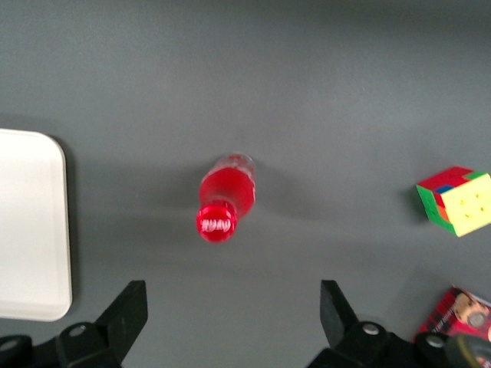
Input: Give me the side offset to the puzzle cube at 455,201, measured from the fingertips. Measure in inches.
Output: right 9.6 in
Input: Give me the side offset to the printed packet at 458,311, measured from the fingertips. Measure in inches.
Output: right 11.4 in
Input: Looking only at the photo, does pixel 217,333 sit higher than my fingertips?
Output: no
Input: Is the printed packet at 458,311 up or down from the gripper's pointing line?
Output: down
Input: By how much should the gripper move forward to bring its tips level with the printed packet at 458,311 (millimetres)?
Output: 221 mm
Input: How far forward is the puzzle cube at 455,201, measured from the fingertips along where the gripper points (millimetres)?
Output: 183 mm
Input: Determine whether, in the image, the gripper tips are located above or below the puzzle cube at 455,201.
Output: below
